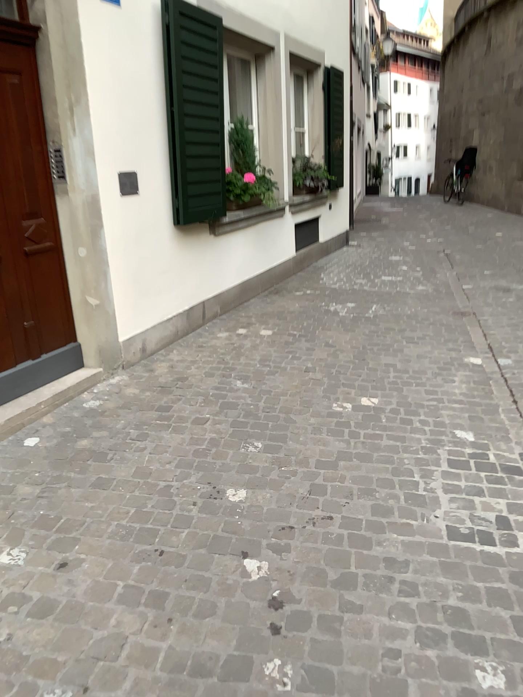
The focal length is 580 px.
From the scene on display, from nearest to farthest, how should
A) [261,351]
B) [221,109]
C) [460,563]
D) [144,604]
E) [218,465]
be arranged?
[144,604] → [460,563] → [218,465] → [261,351] → [221,109]

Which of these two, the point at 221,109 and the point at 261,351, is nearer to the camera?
the point at 261,351

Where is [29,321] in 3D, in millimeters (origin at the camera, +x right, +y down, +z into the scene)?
(-1358, -147, 3387)

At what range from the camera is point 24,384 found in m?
3.35

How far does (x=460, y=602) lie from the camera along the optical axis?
1936 millimetres

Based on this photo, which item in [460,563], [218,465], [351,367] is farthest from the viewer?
[351,367]

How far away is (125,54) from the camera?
365 centimetres

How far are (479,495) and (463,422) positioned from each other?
2.39 ft

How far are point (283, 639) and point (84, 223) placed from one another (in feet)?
8.70

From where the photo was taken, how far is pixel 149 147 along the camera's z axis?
12.9ft

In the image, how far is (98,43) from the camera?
11.3 feet

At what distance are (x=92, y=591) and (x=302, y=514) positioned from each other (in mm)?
860

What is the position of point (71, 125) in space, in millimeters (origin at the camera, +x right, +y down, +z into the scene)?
(-1110, -1281, 3359)

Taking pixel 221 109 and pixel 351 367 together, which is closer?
pixel 351 367

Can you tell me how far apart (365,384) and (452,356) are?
883 millimetres

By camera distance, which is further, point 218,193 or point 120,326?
point 218,193

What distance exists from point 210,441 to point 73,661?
4.46 ft

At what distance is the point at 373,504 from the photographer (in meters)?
2.47

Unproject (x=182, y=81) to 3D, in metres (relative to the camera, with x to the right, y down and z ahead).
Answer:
(-0.56, -1.87, 4.09)

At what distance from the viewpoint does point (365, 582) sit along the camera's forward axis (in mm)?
2025

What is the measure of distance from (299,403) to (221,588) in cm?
154

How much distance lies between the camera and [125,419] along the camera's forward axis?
3199 mm

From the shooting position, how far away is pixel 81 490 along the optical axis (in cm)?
256
